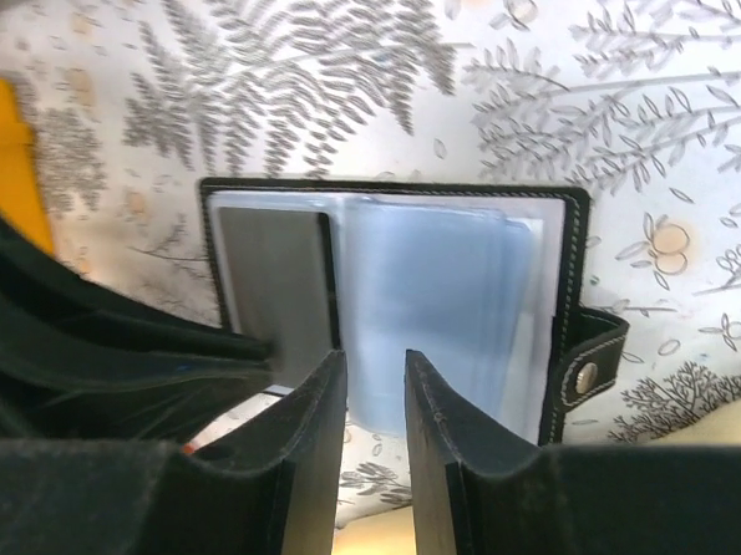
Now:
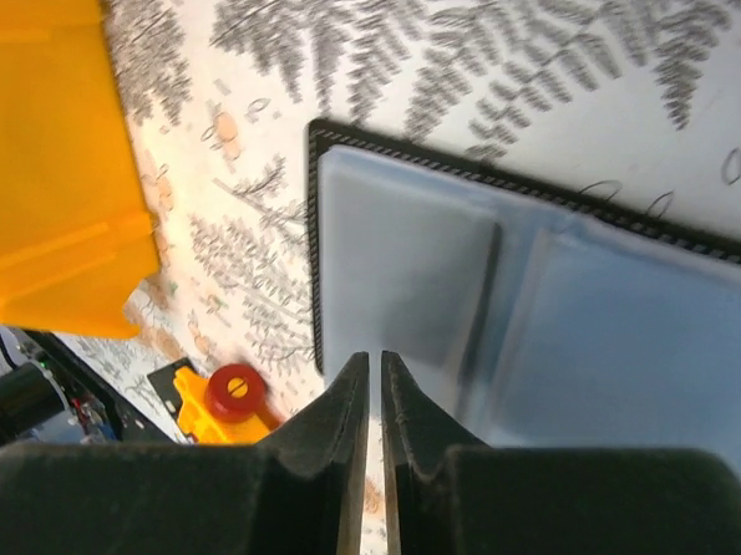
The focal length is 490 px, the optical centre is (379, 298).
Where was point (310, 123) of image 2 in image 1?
[201, 182]
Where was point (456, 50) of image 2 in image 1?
[286, 117]
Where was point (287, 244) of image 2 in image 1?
[194, 281]
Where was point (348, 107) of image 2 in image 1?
[226, 165]
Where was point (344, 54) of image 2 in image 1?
[218, 133]
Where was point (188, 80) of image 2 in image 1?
[104, 175]
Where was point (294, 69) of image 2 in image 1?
[186, 149]
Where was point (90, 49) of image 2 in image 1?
[18, 164]
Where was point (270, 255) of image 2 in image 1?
[181, 296]
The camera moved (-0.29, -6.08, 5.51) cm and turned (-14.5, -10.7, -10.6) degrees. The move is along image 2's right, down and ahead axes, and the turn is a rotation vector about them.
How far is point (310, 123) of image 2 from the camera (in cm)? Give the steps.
In image 1: (201, 182)
Lens distortion: small
Corrected for the turn = (201, 182) rotated by (14.5, 10.7, 10.6) degrees = (323, 24)
Disparity in y = 24 - 123 = -99 px
Pixels from centre = 24 - 298 = -274 px
Depth = (focal length * move down - pixels from centre * move ahead) / disparity = (490 * (-6.08) - (-274) * 5.51) / (-99) = (-2979.2 - (-1509.74)) / (-99) = -1469.46 / (-99) = 14.8 cm
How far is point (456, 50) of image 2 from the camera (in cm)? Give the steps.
In image 1: (286, 117)
Lens distortion: small
Corrected for the turn = (286, 117) rotated by (14.5, 10.7, 10.6) degrees = (424, -46)
Disparity in y = -46 - 50 = -96 px
Pixels from centre = -46 - 298 = -344 px
Depth = (focal length * move down - pixels from centre * move ahead) / disparity = (490 * (-6.08) - (-344) * 5.51) / (-96) = (-2979.2 - (-1895.44)) / (-96) = -1083.76 / (-96) = 11.3 cm
